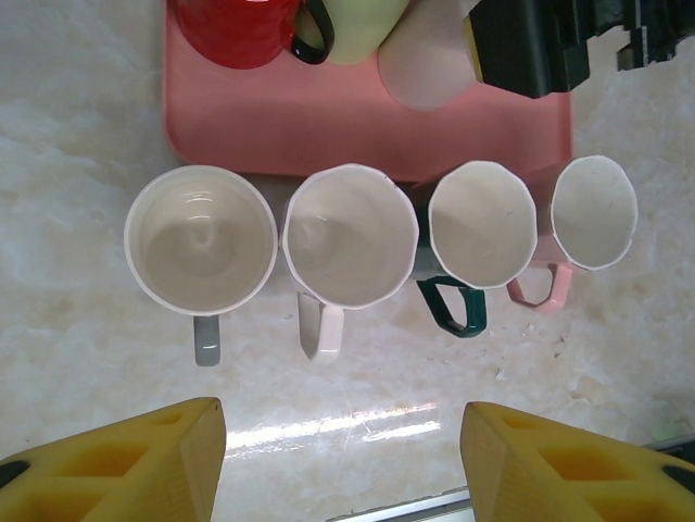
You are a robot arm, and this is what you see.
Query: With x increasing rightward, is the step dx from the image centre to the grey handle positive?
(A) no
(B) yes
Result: A
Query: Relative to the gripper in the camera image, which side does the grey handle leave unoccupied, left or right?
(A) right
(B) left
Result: A
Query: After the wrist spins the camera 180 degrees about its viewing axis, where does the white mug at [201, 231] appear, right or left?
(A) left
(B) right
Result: B
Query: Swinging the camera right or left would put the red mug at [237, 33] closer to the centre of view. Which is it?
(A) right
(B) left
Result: B
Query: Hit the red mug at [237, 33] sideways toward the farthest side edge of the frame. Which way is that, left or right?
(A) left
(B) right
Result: B
